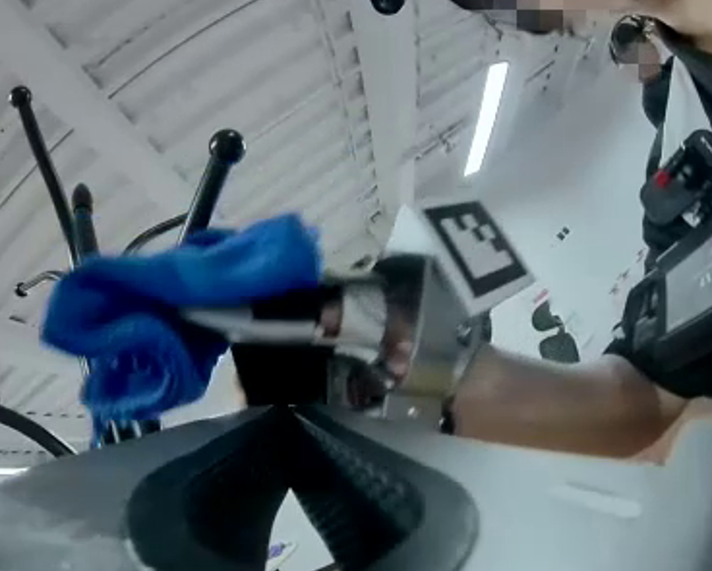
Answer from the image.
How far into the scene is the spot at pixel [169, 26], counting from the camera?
33.8 inches.

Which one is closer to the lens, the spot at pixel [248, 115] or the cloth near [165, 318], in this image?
The cloth near [165, 318].

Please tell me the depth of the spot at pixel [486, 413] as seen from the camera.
5.8 inches.

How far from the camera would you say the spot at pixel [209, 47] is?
42.0 inches.

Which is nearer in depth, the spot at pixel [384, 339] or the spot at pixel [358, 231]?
The spot at pixel [384, 339].

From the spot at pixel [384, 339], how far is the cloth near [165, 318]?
3.8 inches.

